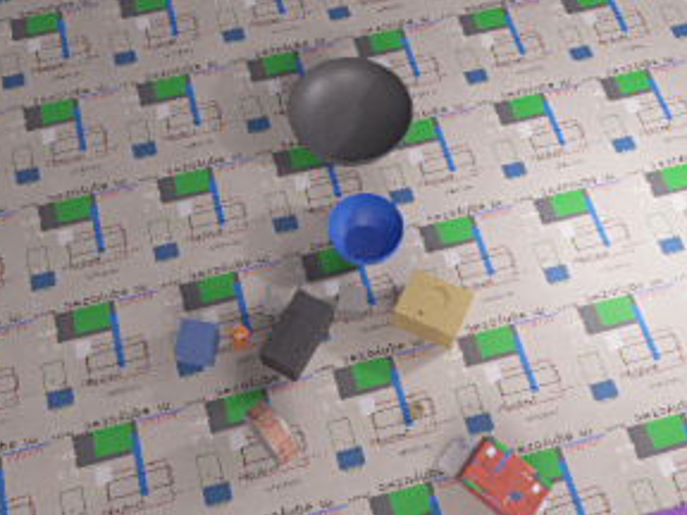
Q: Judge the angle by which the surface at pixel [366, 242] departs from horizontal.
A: about 1°
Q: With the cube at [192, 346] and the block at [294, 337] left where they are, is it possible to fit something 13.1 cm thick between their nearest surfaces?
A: nope
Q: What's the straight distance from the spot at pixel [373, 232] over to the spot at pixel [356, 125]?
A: about 19.0 cm
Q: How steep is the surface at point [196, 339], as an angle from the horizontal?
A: about 1°
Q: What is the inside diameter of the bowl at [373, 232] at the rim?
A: about 10.7 cm
